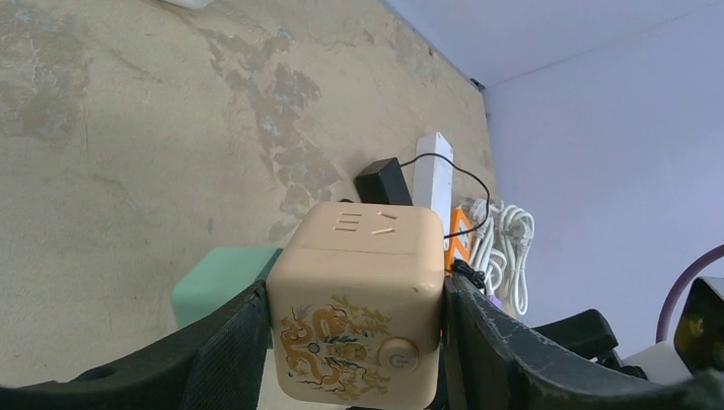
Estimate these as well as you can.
Which is farther from the spot the photo was taken from, point (455, 122) or point (94, 263)? Use a full sentence.
Between point (455, 122) and point (94, 263), the more distant from the lens is point (455, 122).
Which one's nearer, point (359, 344) or point (688, 337)? Use a full sentence.
For point (359, 344) versus point (688, 337), closer to the camera is point (359, 344).
What depth would a depth sensor at the camera report for point (492, 107)? Use a full sentence.
Point (492, 107) is at a depth of 92.4 cm.
i need the depth for point (709, 213)
Use a full sentence.
The camera is separated from point (709, 213) by 66.3 cm.
depth of point (588, 116)
Use a full sentence.
In this image, the depth of point (588, 116) is roughly 79.9 cm.
If you stretched a string from point (588, 116) straight to point (709, 213), how long would it be? Use a full sentence.
The vector from point (588, 116) to point (709, 213) has a length of 26.2 cm.
Estimate how far point (455, 122) lies from point (359, 344) in the physical scene. Use a full sentence.
The 3D distance between point (359, 344) and point (455, 122) comes to 63.3 cm.
